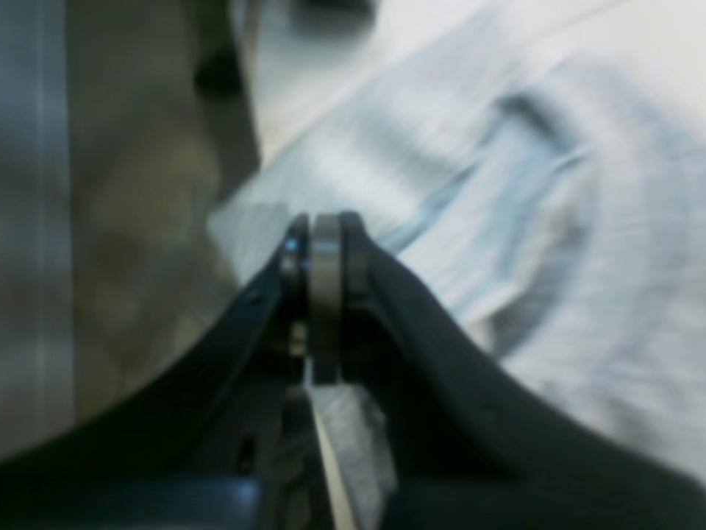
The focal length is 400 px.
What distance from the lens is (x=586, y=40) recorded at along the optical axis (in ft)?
0.614

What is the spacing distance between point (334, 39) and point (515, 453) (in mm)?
227

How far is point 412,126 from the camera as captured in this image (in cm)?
20.1

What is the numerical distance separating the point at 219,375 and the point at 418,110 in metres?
0.176

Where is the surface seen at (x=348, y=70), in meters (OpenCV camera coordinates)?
(-0.003, -0.104, 0.215)

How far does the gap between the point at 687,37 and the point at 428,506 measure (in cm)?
22.2

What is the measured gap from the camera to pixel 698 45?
171mm

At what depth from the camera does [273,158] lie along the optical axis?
0.221 metres

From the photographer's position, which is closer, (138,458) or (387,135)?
(138,458)

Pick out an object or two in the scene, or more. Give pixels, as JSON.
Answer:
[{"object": "T-shirt", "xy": [597, 294]}]

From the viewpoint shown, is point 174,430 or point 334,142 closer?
point 174,430

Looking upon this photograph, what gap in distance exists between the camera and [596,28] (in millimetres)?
187

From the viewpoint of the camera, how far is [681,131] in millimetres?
173

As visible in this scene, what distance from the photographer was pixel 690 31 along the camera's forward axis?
0.565 ft

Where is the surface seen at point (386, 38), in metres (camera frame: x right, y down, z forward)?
(0.017, -0.118, 0.211)

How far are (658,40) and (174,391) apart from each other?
227 mm

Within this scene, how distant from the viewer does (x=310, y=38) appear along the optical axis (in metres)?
0.225
